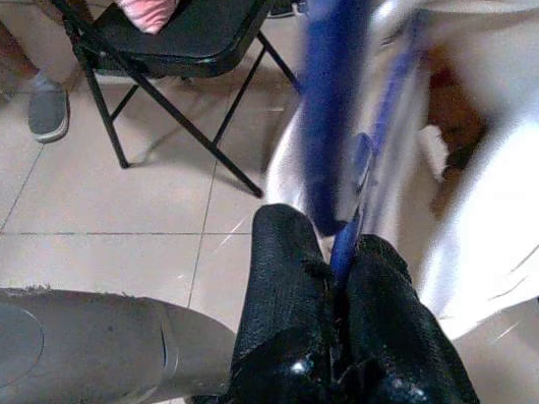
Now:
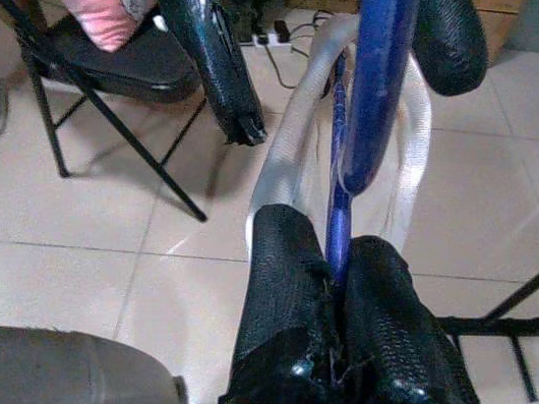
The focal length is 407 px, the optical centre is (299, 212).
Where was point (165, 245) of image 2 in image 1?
[225, 225]
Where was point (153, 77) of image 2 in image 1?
[196, 52]
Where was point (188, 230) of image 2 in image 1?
[246, 207]
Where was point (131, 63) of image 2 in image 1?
[174, 41]
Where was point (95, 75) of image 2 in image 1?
[141, 59]
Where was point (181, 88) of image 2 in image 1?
[226, 59]
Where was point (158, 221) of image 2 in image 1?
[216, 201]
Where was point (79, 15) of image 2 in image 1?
[121, 0]
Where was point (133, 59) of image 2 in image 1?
[176, 37]
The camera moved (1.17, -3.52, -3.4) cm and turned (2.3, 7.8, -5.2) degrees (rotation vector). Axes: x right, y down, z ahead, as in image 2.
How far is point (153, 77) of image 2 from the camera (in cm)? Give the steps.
Same point in image 1: (196, 52)
Lens distortion: small
With the camera's turn undone = (196, 52) rotated by (-2.3, -7.8, 5.2) degrees = (152, 53)
Shift in y = 53 − 77 = -24 px
Pixels from centre = 53 − 212 = -159 px
Depth = (focal length × move down − pixels from centre × move ahead) ÷ shift = (407 × (-3.52) − (-159) × (-3.4)) ÷ (-24) = (-1432.64 − 540.6) ÷ (-24) = -1973.24 ÷ (-24) = 82.2 cm
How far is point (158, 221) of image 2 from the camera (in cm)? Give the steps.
Same point in image 1: (216, 201)
Lens distortion: small
With the camera's turn undone = (216, 201) rotated by (-2.3, -7.8, 5.2) degrees = (157, 207)
Shift in y = 207 − 221 = -14 px
Pixels from centre = 207 − 212 = -5 px
Depth = (focal length × move down − pixels from centre × move ahead) ÷ shift = (407 × (-3.52) − (-5) × (-3.4)) ÷ (-14) = (-1432.64 − 17) ÷ (-14) = -1449.64 ÷ (-14) = 103.5 cm
